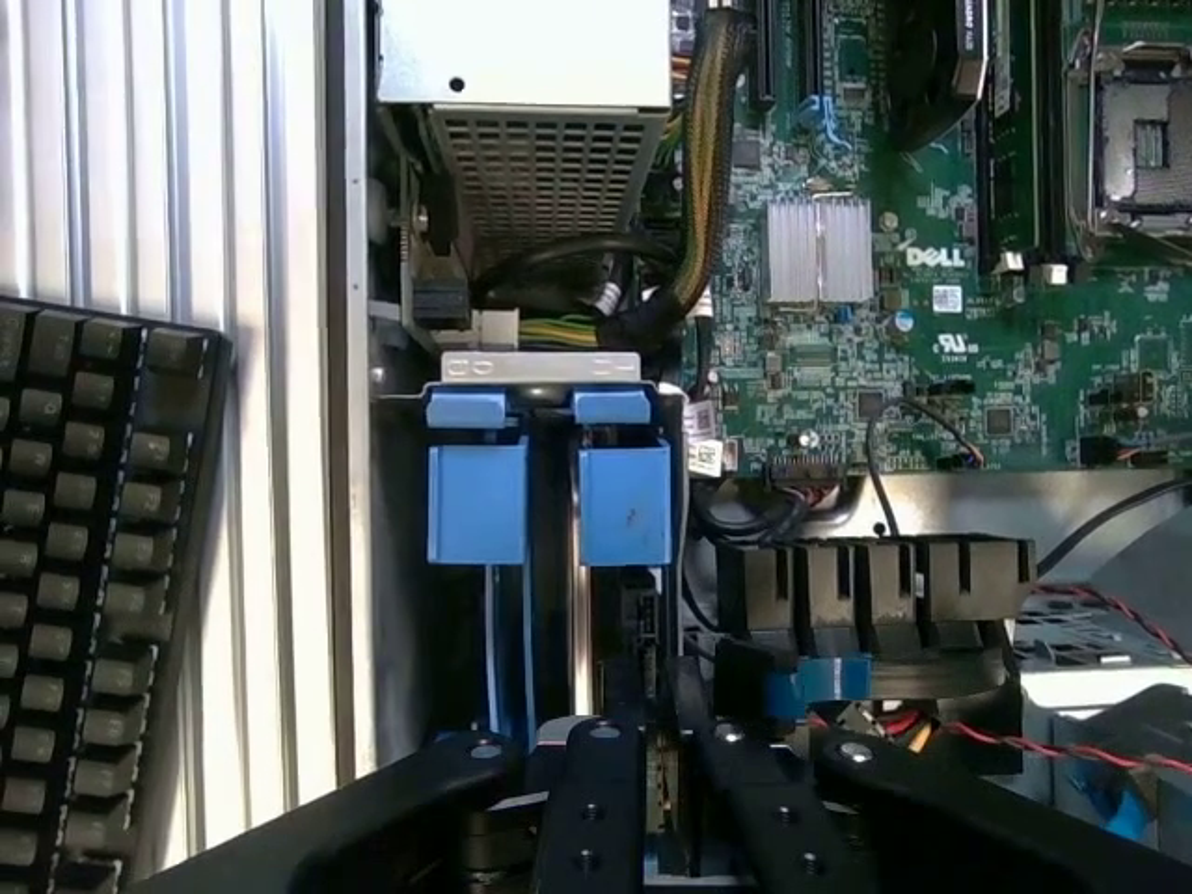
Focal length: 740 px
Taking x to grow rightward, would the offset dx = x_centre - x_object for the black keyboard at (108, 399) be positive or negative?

positive

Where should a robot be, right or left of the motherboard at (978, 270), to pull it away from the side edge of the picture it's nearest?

left

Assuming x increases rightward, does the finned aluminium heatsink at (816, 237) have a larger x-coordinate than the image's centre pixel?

yes

